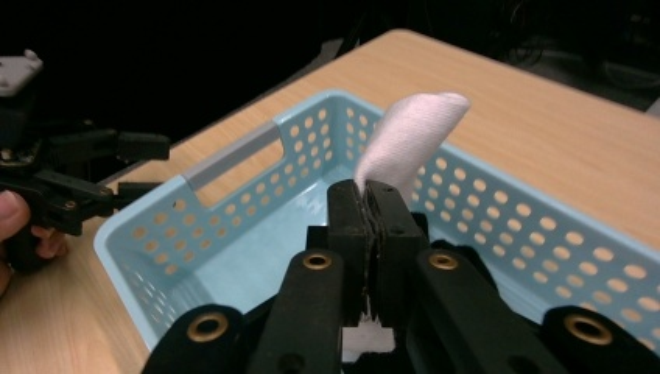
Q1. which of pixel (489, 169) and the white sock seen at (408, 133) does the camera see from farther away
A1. pixel (489, 169)

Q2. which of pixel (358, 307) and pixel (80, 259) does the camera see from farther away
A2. pixel (80, 259)

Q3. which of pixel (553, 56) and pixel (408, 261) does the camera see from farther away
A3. pixel (553, 56)

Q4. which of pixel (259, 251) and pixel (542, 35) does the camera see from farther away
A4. pixel (542, 35)

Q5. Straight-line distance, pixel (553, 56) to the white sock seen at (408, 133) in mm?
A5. 1885

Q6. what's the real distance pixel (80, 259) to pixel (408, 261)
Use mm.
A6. 325

